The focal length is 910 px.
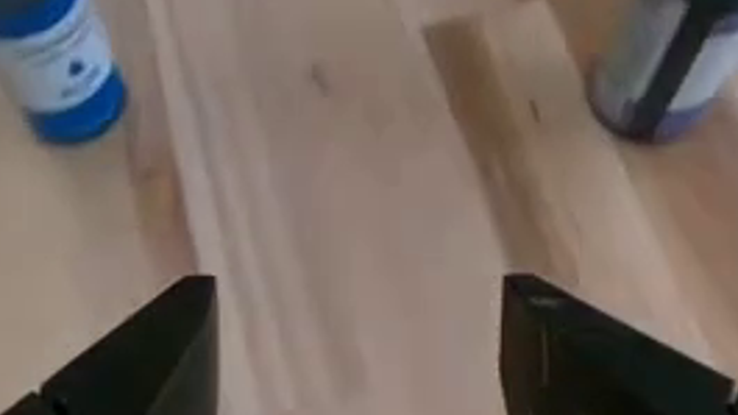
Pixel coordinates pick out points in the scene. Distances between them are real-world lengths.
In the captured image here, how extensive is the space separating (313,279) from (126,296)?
0.055m

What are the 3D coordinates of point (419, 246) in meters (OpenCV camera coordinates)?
(0.014, 0.011, 0.272)

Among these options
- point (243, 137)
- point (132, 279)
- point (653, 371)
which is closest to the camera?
point (653, 371)

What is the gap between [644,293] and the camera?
10.50 inches

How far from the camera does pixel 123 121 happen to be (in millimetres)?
287

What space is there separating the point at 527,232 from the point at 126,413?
0.215m

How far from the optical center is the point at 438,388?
0.254 meters

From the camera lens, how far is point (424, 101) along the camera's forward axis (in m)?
0.293

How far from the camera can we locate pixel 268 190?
0.278 metres

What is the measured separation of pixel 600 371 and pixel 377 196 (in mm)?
199

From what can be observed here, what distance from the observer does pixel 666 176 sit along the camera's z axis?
0.282 metres

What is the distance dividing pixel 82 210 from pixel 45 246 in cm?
1.6

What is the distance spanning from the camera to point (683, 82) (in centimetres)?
25.2

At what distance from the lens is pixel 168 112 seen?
0.289 meters

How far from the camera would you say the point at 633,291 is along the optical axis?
267mm

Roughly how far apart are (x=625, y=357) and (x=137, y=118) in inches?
9.06

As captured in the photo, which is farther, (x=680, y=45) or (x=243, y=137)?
(x=243, y=137)

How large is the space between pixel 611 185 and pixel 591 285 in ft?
0.110

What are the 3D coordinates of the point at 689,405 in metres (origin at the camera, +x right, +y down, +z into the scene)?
(0.025, 0.016, 0.075)

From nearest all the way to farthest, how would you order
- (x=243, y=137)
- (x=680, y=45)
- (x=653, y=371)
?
1. (x=653, y=371)
2. (x=680, y=45)
3. (x=243, y=137)

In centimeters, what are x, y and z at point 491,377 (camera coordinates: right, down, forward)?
(3.3, 4.6, 25.6)

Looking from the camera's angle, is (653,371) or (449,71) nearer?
(653,371)

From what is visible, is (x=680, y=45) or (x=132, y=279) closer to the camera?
(x=680, y=45)
